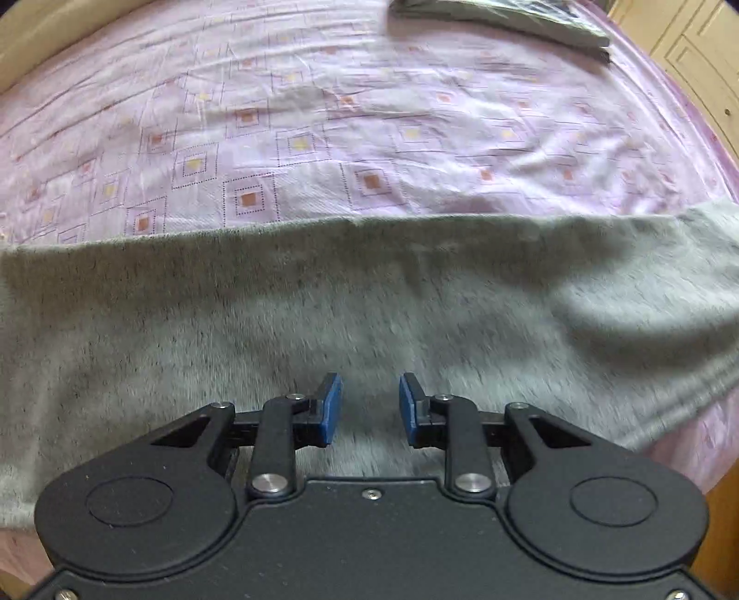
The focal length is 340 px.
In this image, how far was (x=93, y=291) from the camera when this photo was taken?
0.17m

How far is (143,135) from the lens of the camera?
22.2cm

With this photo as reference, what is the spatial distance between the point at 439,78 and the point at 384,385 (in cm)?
26.3

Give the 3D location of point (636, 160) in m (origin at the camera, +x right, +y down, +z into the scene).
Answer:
(0.268, -0.145, 0.250)

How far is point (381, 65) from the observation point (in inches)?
10.13

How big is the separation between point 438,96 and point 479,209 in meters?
0.12

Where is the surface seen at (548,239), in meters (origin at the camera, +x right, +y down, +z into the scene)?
(0.100, -0.037, 0.176)

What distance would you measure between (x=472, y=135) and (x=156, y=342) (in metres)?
0.26

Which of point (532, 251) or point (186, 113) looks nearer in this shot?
point (532, 251)

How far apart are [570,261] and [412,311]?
95 millimetres

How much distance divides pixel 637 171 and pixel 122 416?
46.3 centimetres

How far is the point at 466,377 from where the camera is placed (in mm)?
177

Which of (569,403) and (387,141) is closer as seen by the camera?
(569,403)

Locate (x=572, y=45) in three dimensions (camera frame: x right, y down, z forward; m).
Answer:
(0.266, -0.346, 0.303)

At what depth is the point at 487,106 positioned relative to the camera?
0.25 meters

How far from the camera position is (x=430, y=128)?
23.4 cm

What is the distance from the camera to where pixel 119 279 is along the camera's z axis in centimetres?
17.2

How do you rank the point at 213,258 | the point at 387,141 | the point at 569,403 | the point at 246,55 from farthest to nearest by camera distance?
the point at 246,55 → the point at 387,141 → the point at 213,258 → the point at 569,403

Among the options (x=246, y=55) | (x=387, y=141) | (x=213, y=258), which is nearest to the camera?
(x=213, y=258)

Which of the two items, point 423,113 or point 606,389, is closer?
point 606,389

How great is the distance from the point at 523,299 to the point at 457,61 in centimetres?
24.8

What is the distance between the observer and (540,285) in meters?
0.19

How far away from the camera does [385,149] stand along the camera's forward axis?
0.734 ft
